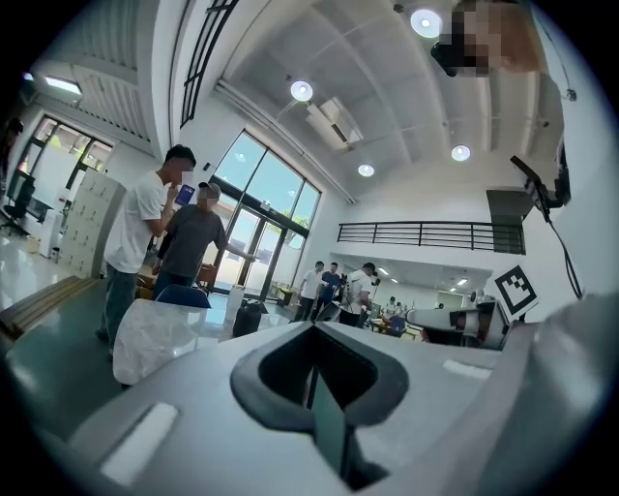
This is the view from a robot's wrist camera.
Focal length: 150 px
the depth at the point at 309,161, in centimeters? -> 437.7
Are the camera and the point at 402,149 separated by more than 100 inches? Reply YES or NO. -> YES
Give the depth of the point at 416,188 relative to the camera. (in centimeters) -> 409.7
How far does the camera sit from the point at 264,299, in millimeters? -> 4186
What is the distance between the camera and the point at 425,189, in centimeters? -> 388.3
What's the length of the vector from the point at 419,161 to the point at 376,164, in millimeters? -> 1599
